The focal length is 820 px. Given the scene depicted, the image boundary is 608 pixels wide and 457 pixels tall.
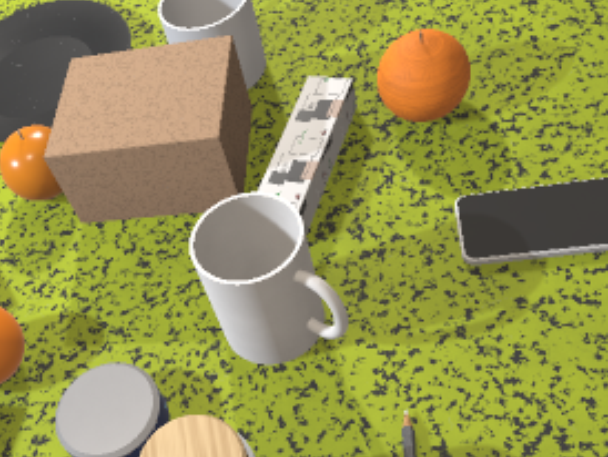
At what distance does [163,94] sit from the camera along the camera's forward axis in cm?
73.1

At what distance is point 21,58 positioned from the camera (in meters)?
0.954

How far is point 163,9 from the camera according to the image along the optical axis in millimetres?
827

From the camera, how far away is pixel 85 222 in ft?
2.545

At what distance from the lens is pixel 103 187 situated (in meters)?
0.736

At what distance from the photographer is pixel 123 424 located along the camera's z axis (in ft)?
1.939
